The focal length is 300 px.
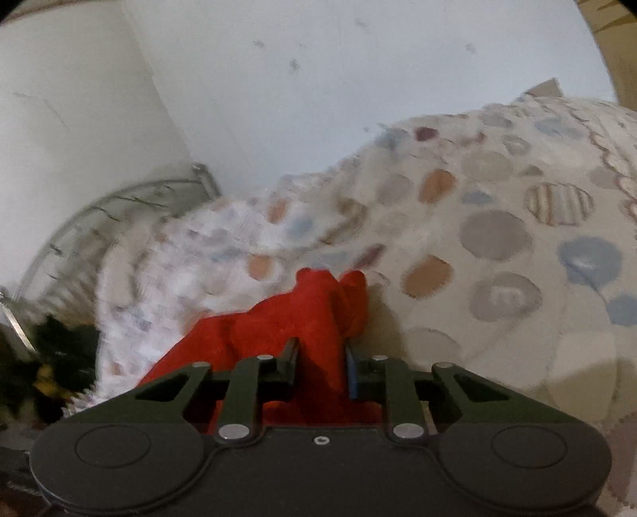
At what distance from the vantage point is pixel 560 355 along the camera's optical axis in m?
0.134

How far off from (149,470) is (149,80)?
2.371 metres

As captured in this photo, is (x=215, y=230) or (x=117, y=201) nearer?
(x=215, y=230)

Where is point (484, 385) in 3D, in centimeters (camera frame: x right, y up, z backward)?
(4.7, -3.2, -7.2)

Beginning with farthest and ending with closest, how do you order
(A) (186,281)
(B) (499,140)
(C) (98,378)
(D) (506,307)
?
(C) (98,378)
(A) (186,281)
(B) (499,140)
(D) (506,307)

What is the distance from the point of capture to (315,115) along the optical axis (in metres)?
1.322

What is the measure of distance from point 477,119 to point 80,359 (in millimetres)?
1293

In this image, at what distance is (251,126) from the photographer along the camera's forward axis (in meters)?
1.492

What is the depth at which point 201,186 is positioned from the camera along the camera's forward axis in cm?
179.6

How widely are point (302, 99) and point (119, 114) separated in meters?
1.199

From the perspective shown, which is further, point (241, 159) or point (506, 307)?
point (241, 159)

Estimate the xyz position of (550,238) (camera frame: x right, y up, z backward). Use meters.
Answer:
(0.209, 0.032, -0.213)

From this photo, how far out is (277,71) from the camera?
4.090 ft

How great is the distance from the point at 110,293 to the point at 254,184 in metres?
1.156

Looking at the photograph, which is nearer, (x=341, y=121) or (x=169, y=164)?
(x=341, y=121)

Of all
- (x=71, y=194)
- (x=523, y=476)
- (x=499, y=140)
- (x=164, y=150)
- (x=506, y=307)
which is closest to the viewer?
(x=523, y=476)

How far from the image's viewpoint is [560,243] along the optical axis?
0.664 feet

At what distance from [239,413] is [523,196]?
34.0 centimetres

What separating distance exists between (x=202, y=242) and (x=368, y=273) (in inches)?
19.71

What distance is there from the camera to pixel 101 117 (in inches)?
49.43

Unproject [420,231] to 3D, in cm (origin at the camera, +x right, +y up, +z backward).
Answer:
(11.0, 4.8, -32.0)

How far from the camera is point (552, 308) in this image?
164mm

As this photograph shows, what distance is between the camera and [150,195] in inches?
58.42
